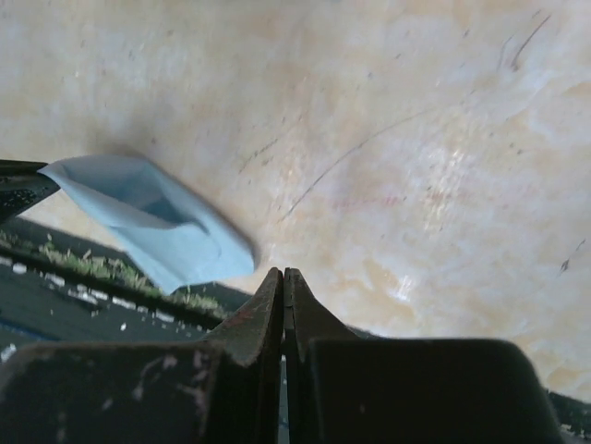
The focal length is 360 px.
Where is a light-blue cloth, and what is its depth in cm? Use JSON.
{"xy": [173, 235], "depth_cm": 23.6}
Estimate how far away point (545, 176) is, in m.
0.198
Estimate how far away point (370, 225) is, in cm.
22.5
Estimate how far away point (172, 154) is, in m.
0.233
